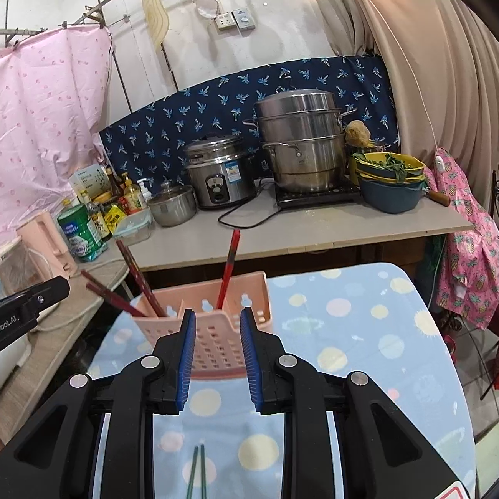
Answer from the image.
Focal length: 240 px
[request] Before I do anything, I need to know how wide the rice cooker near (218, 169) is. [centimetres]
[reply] The true width of the rice cooker near (218, 169) is 23 cm.
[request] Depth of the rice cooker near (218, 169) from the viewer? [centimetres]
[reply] The distance from the camera to the rice cooker near (218, 169) is 78 cm.
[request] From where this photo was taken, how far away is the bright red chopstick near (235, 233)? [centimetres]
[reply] The bright red chopstick near (235, 233) lies at roughly 29 cm from the camera.
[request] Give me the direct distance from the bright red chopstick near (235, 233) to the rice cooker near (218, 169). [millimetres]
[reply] distance from the bright red chopstick near (235, 233) to the rice cooker near (218, 169) is roughly 563 mm
